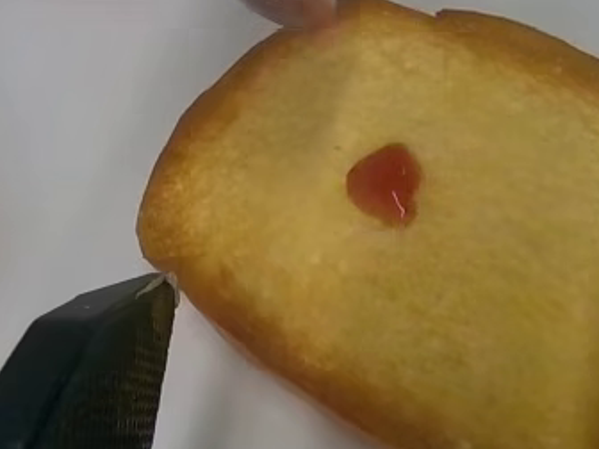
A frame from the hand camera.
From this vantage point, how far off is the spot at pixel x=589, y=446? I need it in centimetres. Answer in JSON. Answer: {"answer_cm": 12.2}
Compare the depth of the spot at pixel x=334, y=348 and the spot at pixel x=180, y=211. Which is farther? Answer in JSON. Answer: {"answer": "spot at pixel x=180, y=211"}
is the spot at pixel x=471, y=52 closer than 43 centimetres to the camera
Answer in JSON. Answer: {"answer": true}
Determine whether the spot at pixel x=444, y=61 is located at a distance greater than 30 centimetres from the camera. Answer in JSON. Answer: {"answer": false}
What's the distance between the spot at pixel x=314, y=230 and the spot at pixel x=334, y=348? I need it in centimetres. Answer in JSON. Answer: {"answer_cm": 2.9}
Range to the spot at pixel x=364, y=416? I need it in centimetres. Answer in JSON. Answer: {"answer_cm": 13.5}
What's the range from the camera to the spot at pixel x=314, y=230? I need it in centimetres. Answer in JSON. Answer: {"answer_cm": 16.0}
